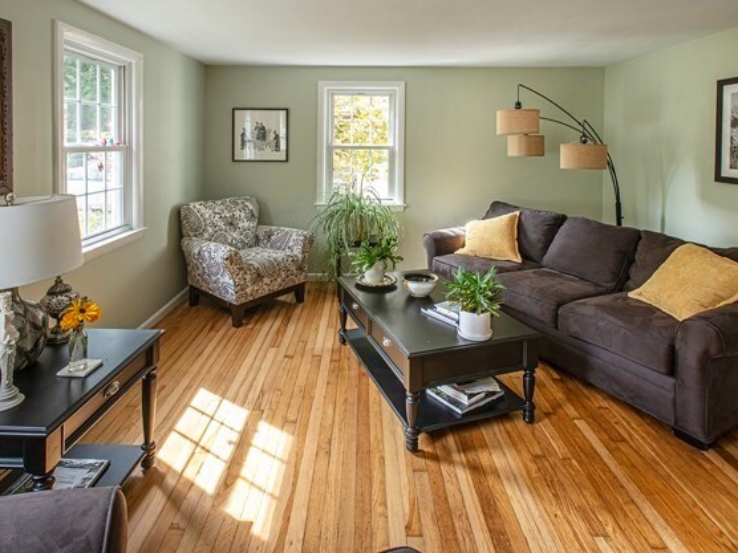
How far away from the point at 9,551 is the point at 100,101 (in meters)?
3.37

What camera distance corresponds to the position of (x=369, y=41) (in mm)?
4344

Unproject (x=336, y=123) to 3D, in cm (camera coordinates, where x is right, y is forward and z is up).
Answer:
(-34, 579, 159)

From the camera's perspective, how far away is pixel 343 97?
5.75 metres

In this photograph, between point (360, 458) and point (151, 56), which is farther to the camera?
point (151, 56)

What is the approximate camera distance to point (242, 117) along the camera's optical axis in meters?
5.70

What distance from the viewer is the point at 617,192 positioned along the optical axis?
5.03 meters

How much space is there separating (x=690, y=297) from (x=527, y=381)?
993 mm

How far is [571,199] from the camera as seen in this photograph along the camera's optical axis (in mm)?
5863

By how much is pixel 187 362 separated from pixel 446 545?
7.52 feet

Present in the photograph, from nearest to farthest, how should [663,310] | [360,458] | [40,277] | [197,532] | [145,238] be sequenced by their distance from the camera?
[40,277] < [197,532] < [360,458] < [663,310] < [145,238]

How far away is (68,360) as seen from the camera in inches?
82.3

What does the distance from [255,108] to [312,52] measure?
111 cm

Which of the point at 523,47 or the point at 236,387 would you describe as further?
the point at 523,47

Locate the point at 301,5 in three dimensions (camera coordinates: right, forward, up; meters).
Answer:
(-0.40, 3.28, 1.60)

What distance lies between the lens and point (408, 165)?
5766mm

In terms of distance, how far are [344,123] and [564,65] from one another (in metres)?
2.26

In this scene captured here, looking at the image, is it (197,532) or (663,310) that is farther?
(663,310)

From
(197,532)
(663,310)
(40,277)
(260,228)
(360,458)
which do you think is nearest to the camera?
(40,277)

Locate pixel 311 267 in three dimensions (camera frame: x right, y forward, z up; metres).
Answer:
(-0.62, 5.95, 0.10)

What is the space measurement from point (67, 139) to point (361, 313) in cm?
206

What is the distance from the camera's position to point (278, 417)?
2953 millimetres

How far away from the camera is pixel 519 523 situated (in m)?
2.09
